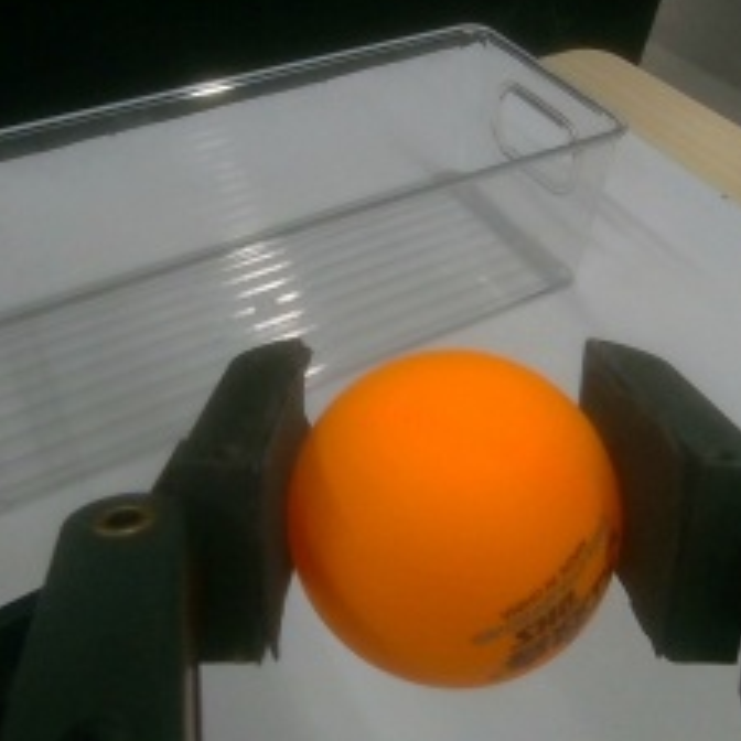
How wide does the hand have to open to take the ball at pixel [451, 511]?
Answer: 0.038 m.
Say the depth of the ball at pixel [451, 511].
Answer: 0.074 m.
